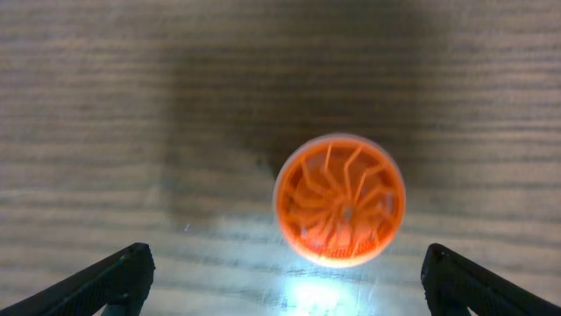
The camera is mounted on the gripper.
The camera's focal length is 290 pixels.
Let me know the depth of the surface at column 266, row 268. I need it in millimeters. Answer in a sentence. From the viewpoint of this photo, the surface at column 266, row 268 is 140 mm away.
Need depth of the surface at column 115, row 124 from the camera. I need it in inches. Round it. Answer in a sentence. From the lens, the surface at column 115, row 124 is about 5 in away.
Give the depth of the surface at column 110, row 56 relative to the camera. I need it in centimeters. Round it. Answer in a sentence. From the viewpoint of this photo, the surface at column 110, row 56 is 13 cm away.
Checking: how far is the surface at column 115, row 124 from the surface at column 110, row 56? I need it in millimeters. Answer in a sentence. Going straight from the surface at column 115, row 124 to the surface at column 110, row 56 covers 32 mm.
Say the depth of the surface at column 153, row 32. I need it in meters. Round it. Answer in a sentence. The distance from the camera to the surface at column 153, row 32 is 0.13 m.
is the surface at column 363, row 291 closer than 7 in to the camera Yes.
